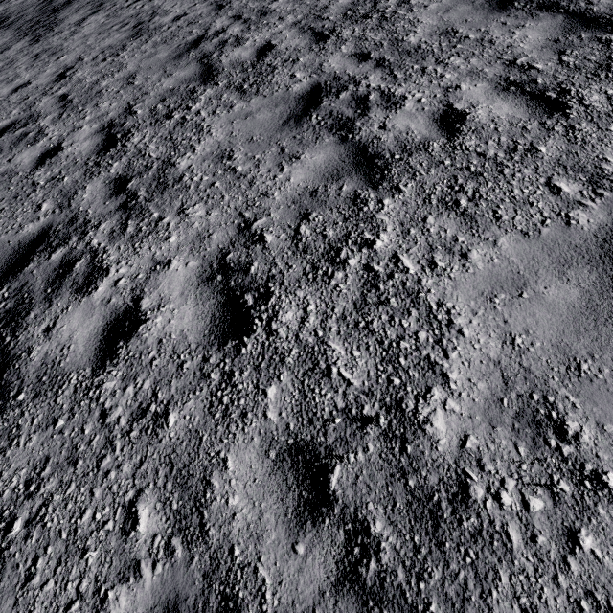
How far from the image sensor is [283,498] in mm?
1789

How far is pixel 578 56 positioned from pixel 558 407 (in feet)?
15.1

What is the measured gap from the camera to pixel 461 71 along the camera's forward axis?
4074mm

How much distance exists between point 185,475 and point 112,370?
1093 mm

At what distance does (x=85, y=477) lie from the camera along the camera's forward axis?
2.04 meters

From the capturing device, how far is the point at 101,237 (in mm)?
3426

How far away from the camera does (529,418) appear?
71.5 inches

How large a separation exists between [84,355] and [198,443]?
136 cm

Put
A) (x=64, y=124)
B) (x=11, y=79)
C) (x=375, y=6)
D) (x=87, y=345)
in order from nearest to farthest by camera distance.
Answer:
(x=87, y=345), (x=64, y=124), (x=375, y=6), (x=11, y=79)

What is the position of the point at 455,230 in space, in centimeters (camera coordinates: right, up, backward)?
(129, 66, -266)

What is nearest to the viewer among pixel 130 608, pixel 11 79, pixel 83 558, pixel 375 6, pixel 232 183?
pixel 130 608

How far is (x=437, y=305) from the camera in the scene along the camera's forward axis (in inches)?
90.7

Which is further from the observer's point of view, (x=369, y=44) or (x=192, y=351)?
(x=369, y=44)

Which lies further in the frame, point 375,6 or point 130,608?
point 375,6

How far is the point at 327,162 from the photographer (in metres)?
3.48

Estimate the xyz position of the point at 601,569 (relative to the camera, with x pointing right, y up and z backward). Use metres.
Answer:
(1.38, -1.23, -1.44)

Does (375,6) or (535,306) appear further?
(375,6)

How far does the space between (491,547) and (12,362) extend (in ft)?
12.2

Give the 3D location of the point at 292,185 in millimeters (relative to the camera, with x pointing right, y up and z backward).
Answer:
(-152, 1327, -3357)

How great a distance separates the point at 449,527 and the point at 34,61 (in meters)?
12.4

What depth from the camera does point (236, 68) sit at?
539 cm

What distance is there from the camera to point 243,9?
7.19 metres

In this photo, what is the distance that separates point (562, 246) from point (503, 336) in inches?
39.0
